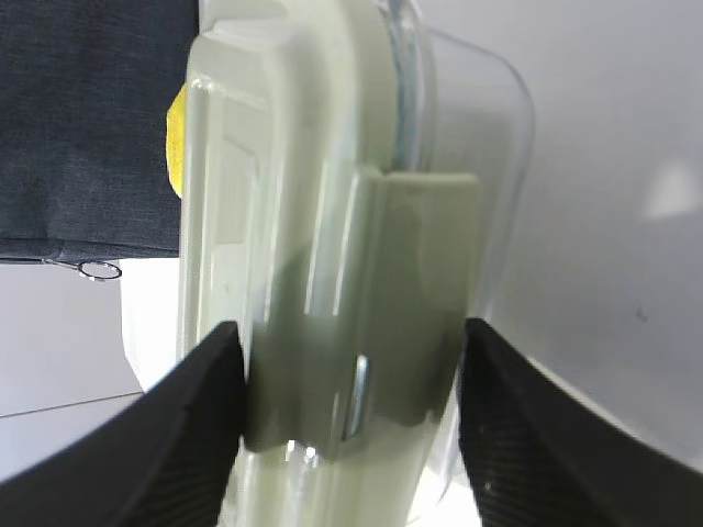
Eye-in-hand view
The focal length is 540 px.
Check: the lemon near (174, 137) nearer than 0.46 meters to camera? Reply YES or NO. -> YES
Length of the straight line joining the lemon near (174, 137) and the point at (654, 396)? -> 0.225 meters
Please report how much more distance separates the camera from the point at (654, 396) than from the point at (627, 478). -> 0.034 meters
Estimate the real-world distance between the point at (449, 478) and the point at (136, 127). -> 0.280 meters
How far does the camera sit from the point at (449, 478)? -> 0.154 meters
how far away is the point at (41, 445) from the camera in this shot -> 1.046 meters
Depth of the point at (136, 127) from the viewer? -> 0.336 meters
